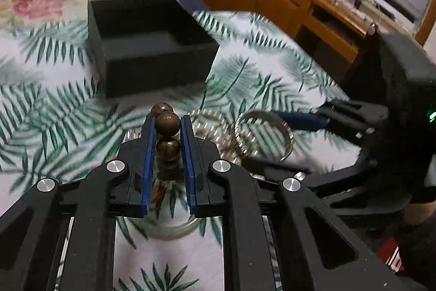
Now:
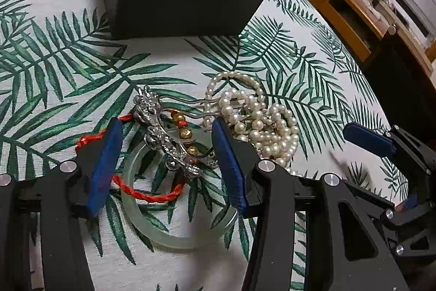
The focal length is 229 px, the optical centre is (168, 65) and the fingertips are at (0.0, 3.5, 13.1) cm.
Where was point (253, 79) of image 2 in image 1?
[217, 113]
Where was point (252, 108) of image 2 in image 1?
[213, 136]
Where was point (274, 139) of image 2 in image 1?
[234, 156]
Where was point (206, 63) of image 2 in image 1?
[179, 107]
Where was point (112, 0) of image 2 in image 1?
[102, 72]
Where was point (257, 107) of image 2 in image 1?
[216, 134]
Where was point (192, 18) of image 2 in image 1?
[163, 76]
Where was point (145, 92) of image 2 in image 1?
[132, 134]
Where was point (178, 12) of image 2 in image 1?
[151, 74]
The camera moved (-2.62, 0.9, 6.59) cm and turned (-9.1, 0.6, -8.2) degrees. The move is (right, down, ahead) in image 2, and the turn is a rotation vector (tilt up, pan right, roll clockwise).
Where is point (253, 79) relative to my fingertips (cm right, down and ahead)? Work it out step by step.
In image 1: (217, 113)
Lens distortion: small
Without the rotation = (217, 113) rotated by (9.1, -0.6, 8.2) degrees = (209, 82)
Shift in x = 209 - 253 = -44 px
Pixels from centre = 209 - 168 = 41 px
Depth = (focal length * move right - pixels from centre * move ahead) / shift = (229 * (-2.62) - 41 * 6.59) / (-44) = (-599.98 - 270.19) / (-44) = -870.17 / (-44) = 19.8 cm
Right of the camera: about 7.8 cm
Down from the camera: about 1.2 cm
From the fingertips = (right, down, depth) - fingertips = (7.8, 1.2, 19.8) - (0.0, 3.5, 13.1) = (7.8, -2.3, 6.7) cm
Between the fingers? no
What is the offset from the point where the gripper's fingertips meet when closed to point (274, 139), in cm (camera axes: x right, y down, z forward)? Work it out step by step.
In image 1: (234, 156)
Lens distortion: too large to triangulate
Estimated depth: about 14.0 cm
Right of the camera: about 7.3 cm
Down from the camera: about 5.1 cm
From the fingertips = (right, down, depth) - fingertips = (7.3, 5.1, 14.0) - (0.0, 3.5, 13.1) = (7.3, 1.6, 0.9) cm
Between the fingers? no
